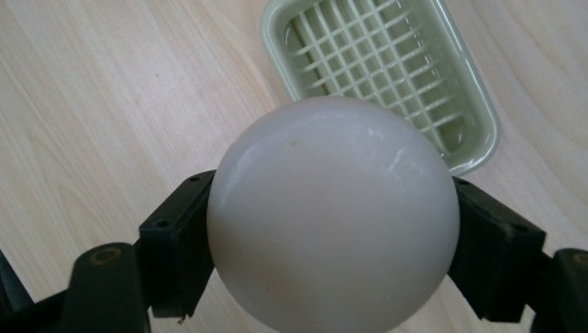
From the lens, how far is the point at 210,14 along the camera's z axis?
18.5 centimetres

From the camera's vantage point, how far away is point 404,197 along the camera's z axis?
72mm

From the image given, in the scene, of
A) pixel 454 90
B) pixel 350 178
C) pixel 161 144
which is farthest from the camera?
pixel 161 144

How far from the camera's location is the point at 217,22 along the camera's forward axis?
18.5cm

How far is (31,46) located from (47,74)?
0.82 inches

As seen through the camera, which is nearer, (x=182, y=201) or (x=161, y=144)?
(x=182, y=201)

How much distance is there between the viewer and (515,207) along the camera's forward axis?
174 millimetres

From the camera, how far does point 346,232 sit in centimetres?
7.3

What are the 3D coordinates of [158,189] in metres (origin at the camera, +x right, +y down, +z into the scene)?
(-0.089, 0.015, 0.200)

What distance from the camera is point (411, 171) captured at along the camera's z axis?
0.072 meters

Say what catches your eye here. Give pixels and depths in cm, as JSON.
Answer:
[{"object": "soap dish", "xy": [388, 77], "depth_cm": 16.2}, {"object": "smooth white ball", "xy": [333, 214], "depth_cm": 7.2}]

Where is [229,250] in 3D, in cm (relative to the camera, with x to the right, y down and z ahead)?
(-1.7, 2.2, 7.9)

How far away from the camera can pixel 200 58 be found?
188mm

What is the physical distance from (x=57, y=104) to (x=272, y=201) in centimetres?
20.8

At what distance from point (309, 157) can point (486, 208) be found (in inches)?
1.78

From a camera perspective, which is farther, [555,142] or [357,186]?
[555,142]

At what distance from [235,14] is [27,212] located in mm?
201

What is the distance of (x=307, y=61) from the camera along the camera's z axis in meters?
0.167
